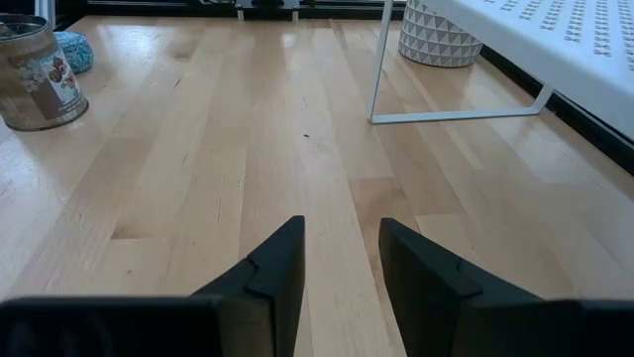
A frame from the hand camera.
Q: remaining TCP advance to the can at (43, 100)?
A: 223 millimetres
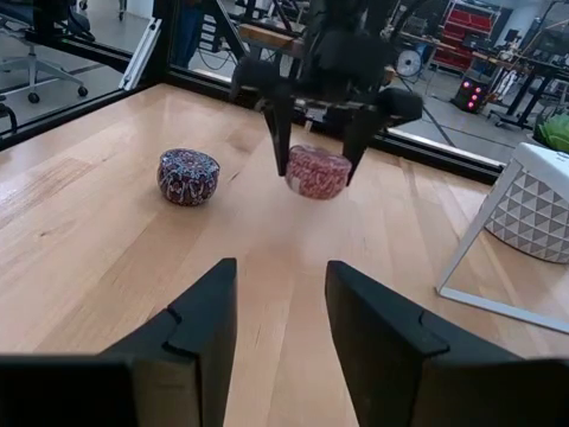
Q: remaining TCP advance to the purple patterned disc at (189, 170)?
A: 266 millimetres
